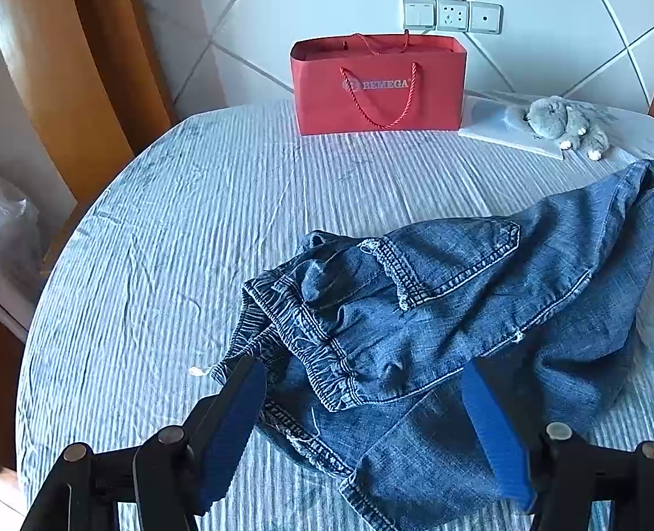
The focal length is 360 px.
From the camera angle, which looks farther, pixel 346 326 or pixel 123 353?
pixel 123 353

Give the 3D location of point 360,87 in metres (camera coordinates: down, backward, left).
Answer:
(-0.252, -0.457, -0.043)

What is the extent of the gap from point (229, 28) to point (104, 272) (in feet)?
1.962

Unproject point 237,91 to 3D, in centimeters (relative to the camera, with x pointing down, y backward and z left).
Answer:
(-42.6, -78.4, 22.8)

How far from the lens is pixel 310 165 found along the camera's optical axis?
0.489 m

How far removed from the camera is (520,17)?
0.585 meters

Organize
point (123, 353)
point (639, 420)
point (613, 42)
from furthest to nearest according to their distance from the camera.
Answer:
point (613, 42) → point (123, 353) → point (639, 420)

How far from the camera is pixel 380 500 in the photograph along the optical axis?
0.686ft

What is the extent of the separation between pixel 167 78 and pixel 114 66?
15.6 centimetres

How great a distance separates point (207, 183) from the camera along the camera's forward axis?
0.499m

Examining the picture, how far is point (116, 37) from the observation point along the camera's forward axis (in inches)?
21.91

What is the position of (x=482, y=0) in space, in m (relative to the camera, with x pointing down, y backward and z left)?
(-0.597, -0.572, -0.328)

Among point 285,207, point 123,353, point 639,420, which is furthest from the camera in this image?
point 285,207

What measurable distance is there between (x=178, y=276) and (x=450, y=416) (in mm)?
325

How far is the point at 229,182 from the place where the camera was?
0.492 meters

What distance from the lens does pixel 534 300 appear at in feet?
0.760

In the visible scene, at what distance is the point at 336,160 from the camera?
49.0 centimetres

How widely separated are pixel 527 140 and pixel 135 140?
857 mm

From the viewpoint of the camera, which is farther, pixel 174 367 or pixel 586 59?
pixel 586 59

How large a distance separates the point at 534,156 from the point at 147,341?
57.3 centimetres

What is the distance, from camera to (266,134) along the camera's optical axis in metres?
0.562

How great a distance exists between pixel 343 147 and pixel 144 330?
0.367 meters

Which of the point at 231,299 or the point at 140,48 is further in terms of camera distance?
the point at 140,48
